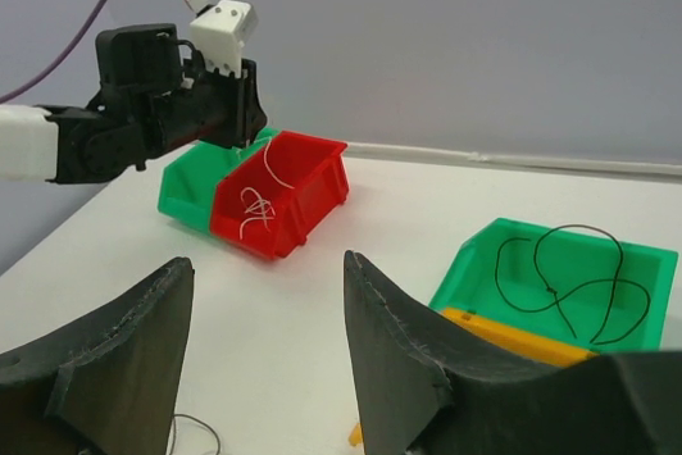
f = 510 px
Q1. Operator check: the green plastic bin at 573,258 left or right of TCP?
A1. From what I can see, right.

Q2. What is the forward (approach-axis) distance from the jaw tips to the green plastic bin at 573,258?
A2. It's 16.3 centimeters.

